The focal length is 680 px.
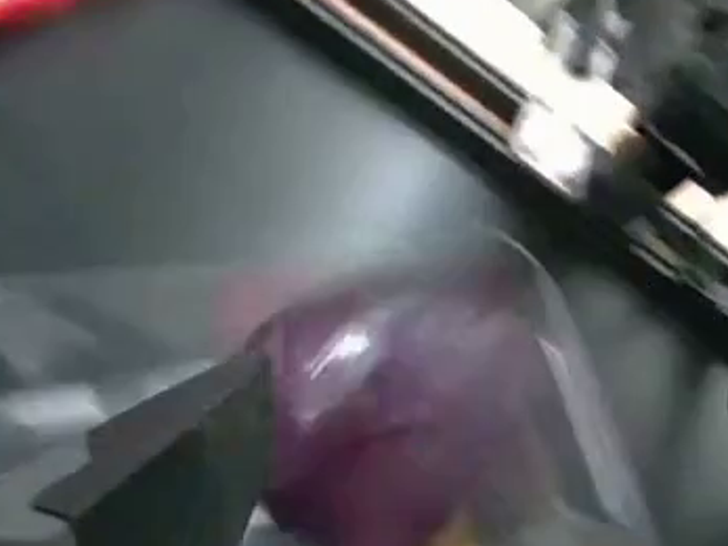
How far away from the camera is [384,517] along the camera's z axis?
10.97 inches

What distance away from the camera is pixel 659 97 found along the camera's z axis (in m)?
0.388

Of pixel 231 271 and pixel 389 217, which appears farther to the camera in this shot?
pixel 389 217

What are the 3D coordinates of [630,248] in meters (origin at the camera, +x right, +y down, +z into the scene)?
(0.184, -0.017, 0.450)

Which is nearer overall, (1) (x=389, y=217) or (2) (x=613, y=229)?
(1) (x=389, y=217)

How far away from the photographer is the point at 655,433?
0.396 meters

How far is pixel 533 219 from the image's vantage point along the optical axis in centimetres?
43.6

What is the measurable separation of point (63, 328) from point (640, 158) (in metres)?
0.347

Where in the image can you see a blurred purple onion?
[393,418]

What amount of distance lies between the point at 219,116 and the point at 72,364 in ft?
0.495

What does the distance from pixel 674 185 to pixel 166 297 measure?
0.319 metres

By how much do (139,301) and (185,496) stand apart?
0.790ft

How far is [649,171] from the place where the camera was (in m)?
0.428

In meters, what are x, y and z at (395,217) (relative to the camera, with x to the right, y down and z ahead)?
(0.019, -0.032, 0.388)

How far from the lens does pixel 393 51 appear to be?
1.429 feet

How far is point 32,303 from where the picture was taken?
0.954 feet

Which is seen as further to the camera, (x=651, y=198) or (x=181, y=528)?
(x=651, y=198)

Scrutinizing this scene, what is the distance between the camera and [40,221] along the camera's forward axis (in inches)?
12.11
